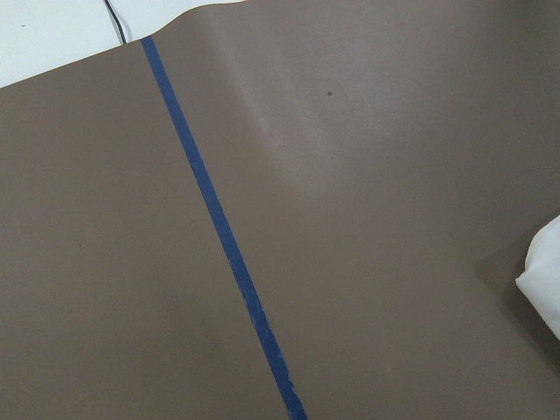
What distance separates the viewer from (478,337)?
273mm

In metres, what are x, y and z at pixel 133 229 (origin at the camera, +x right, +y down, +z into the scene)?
(-0.109, 0.013, 0.301)

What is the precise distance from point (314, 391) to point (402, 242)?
119mm

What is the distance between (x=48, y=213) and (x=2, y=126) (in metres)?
0.091

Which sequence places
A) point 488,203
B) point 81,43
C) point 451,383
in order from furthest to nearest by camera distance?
point 81,43 → point 488,203 → point 451,383

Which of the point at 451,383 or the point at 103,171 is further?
the point at 103,171

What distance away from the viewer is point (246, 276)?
28.8cm

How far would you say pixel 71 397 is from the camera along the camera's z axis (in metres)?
0.266

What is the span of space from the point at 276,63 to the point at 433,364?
260 millimetres

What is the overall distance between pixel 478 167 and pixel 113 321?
0.289 meters

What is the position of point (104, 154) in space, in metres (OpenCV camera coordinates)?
(-0.138, -0.046, 0.320)

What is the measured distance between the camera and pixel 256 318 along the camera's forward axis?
0.916ft

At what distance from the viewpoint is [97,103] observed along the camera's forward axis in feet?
1.096

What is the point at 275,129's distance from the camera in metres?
0.324

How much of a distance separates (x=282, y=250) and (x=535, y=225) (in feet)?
0.608

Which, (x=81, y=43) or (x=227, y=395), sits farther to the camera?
(x=81, y=43)

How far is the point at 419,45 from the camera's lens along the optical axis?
0.348m

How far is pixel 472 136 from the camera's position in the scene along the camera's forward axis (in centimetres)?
31.9

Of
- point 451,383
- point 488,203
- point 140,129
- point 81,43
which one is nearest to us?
point 451,383

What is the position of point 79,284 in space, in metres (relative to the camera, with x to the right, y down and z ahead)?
(-0.143, 0.051, 0.289)

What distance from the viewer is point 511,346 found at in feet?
0.887

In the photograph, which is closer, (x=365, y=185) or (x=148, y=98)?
(x=365, y=185)

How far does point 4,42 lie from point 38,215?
0.303 meters
